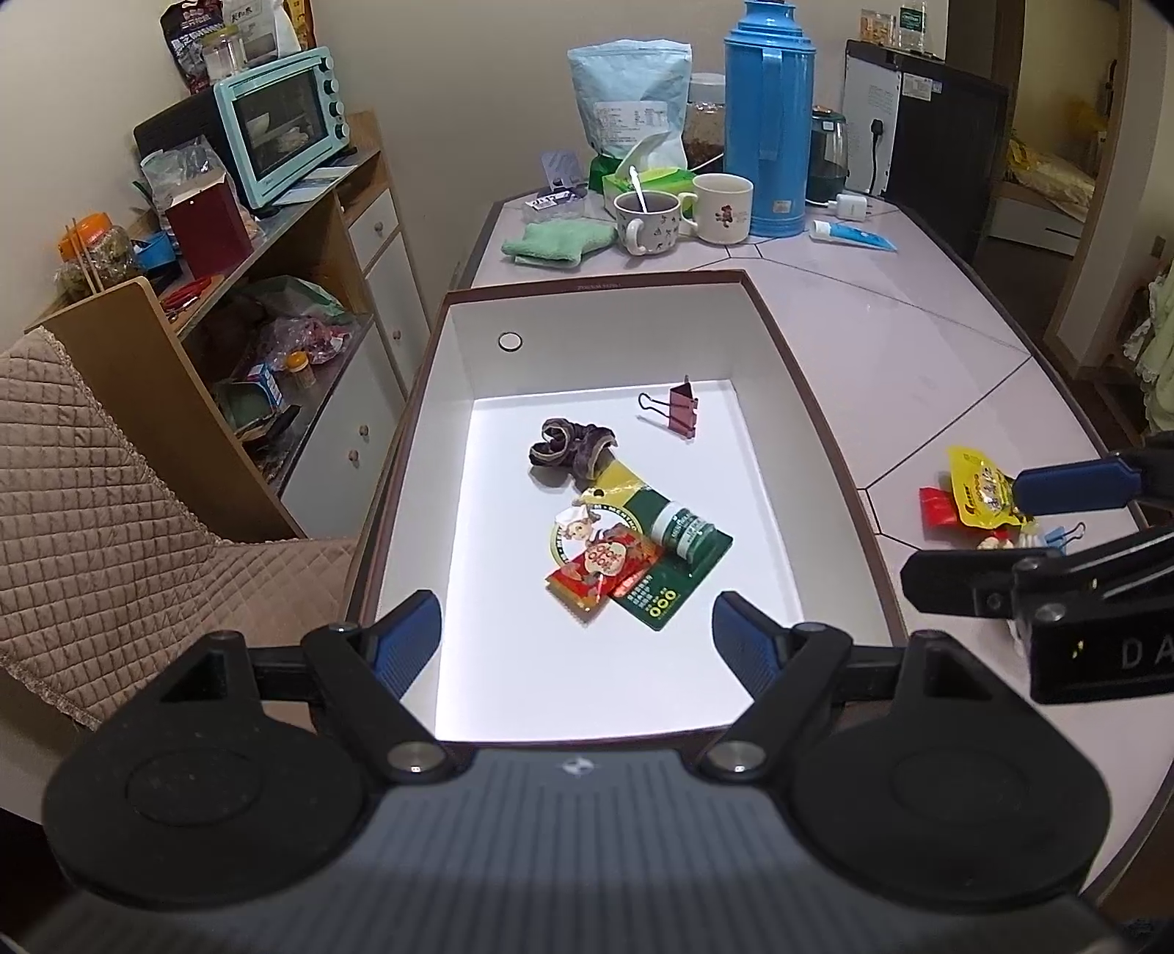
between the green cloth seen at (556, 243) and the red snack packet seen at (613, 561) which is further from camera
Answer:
The green cloth.
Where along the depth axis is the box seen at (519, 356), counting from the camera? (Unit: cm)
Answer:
Approx. 46.8 centimetres.
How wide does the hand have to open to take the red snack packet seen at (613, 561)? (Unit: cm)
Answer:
Approx. 3.9 centimetres.
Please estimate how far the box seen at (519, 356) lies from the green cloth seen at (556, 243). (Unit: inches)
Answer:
Approx. 11.0 inches.
